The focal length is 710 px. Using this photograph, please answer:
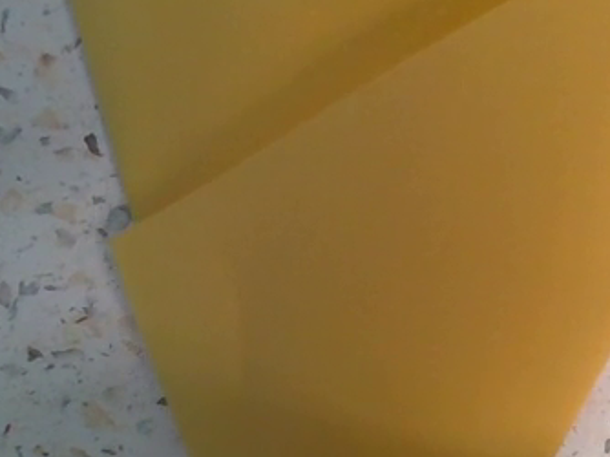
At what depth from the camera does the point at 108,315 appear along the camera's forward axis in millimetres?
110

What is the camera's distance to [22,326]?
0.361 feet

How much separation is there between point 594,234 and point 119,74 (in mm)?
75

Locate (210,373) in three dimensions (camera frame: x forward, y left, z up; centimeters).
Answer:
(10.6, 1.4, -2.2)

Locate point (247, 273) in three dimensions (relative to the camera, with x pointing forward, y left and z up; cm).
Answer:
(10.5, 0.8, -0.7)

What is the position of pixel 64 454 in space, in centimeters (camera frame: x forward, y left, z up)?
(10.7, 3.5, -3.4)

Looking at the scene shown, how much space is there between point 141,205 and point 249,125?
0.067 feet

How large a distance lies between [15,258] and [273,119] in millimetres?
44

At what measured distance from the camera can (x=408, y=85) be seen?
0.101 meters

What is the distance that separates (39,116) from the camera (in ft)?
0.379

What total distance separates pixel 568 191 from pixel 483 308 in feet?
0.064

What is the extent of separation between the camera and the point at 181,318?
108mm

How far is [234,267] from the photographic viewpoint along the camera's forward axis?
0.347 ft

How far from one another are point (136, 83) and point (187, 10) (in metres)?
0.014

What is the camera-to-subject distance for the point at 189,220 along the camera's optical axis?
0.108 m

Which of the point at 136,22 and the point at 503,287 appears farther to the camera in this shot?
the point at 136,22

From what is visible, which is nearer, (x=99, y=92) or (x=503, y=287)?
(x=503, y=287)

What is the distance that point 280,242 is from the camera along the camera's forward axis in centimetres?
10.4

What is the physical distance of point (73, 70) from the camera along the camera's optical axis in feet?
0.383

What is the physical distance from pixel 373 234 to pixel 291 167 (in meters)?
0.016
